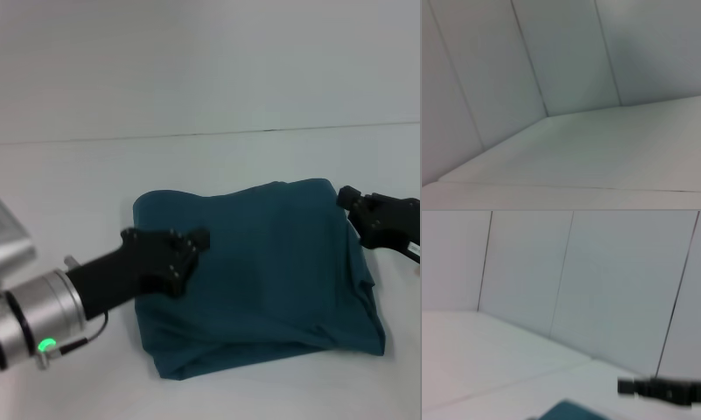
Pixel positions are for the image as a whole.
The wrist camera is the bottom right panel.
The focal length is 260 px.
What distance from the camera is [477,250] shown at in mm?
1079

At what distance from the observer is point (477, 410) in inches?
16.59

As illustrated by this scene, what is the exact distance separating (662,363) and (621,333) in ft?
0.454

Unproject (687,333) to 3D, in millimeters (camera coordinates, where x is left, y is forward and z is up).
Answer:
(-333, 692, -42)

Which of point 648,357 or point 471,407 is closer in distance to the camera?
point 471,407

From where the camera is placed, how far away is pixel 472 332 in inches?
32.87

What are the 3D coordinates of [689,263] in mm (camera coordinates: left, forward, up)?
(-336, 688, 137)

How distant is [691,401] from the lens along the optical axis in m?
0.394

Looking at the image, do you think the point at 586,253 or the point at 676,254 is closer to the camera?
the point at 676,254

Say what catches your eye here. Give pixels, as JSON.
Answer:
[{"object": "shirt", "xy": [570, 412]}]

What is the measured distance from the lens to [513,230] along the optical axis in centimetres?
104.2

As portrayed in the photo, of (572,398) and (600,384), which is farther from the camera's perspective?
(600,384)

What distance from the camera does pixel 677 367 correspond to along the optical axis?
0.707 metres

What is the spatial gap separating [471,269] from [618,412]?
0.826 meters

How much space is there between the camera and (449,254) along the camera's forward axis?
989 mm

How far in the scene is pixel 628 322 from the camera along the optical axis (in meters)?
0.781

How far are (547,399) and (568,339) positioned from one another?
1.353 ft

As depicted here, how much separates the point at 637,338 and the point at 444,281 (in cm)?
71.9
